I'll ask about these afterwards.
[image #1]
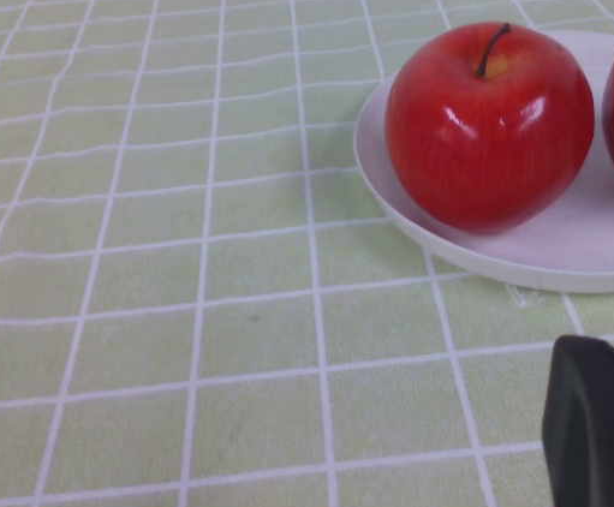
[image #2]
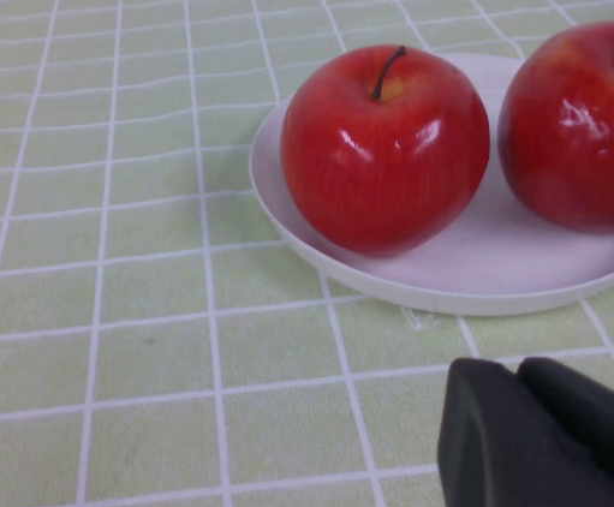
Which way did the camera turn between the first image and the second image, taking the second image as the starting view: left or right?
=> Left.
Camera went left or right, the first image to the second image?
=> Right.
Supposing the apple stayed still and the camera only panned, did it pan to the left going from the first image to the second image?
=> No.
